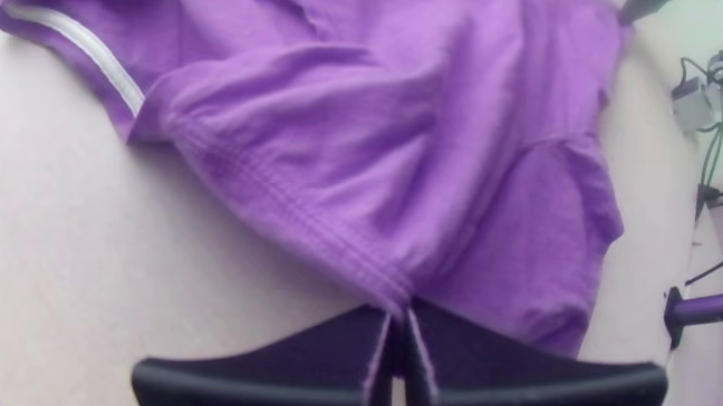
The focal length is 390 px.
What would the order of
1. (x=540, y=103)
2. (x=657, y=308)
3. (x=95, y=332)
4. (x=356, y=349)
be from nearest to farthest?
(x=356, y=349)
(x=95, y=332)
(x=540, y=103)
(x=657, y=308)

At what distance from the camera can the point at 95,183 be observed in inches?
5.41

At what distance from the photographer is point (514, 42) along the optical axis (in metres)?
0.22

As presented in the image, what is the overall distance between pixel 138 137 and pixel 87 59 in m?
0.05

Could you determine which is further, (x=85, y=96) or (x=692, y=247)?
(x=692, y=247)

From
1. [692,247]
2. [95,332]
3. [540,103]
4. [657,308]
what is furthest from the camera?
[692,247]

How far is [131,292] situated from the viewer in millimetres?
134

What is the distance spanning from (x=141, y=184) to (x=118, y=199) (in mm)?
12

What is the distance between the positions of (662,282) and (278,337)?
356mm

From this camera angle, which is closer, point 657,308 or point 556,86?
point 556,86

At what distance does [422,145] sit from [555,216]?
0.09 metres

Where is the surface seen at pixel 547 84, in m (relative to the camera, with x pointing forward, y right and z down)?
(0.225, 0.121, -0.080)

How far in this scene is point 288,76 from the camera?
148mm

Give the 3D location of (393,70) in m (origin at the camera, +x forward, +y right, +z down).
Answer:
(0.170, 0.014, -0.061)

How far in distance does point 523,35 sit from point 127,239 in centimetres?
25.9

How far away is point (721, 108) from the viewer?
0.36 meters

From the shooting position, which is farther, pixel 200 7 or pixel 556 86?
pixel 556 86

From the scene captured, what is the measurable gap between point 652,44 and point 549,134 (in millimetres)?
501

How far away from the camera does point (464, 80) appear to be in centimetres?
19.7

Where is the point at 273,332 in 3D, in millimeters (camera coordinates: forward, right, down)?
(153, -38, 54)

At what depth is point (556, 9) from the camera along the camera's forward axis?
0.908ft

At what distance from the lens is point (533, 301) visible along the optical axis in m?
0.16

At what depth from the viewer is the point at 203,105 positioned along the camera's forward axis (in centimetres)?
12.8
